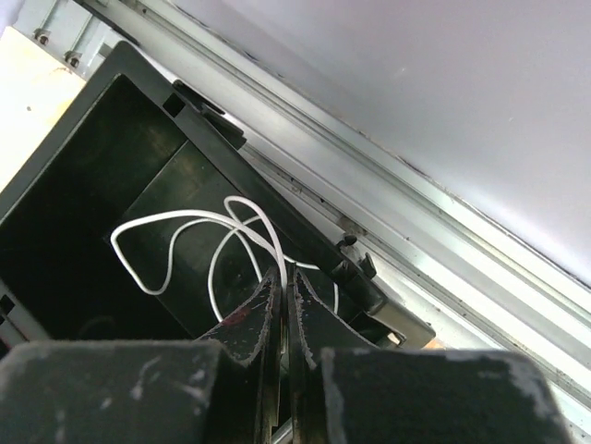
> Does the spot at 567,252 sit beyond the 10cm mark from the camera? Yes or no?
yes
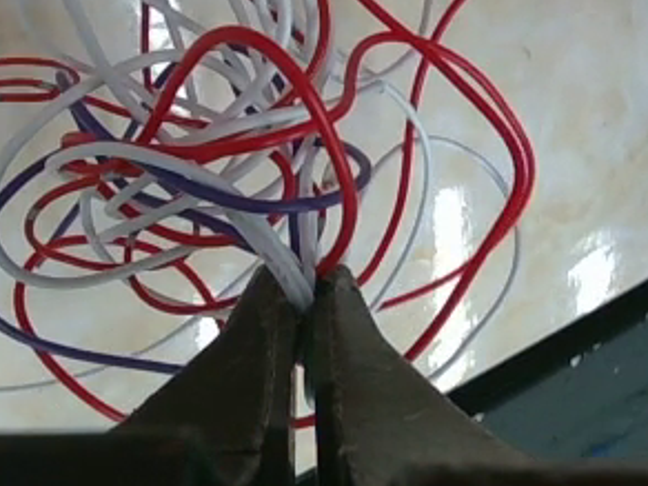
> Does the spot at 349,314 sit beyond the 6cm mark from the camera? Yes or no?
yes
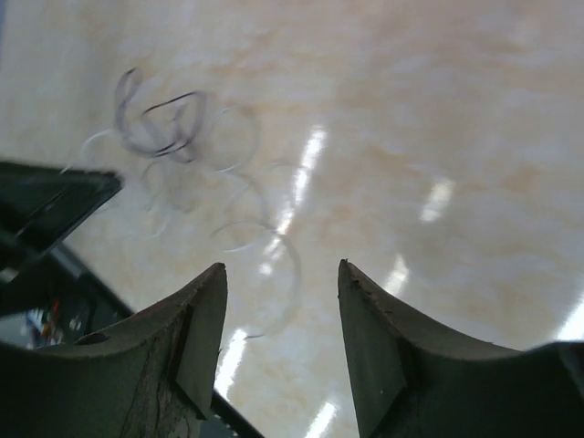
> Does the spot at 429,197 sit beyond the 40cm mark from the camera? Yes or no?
no
